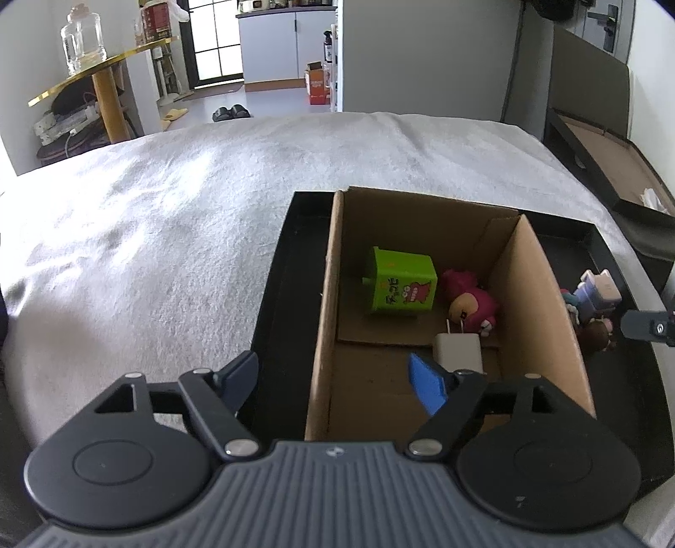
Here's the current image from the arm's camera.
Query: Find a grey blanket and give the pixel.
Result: (168, 236)
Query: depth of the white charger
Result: 8.6 inches.
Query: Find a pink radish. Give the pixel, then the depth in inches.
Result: I don't see any pink radish in this image.
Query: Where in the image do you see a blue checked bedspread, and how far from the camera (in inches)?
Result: The camera can't see the blue checked bedspread from here.
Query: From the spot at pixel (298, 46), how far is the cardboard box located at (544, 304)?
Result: 109.1 inches.
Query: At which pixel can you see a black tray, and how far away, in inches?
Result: (279, 295), 11.1 inches
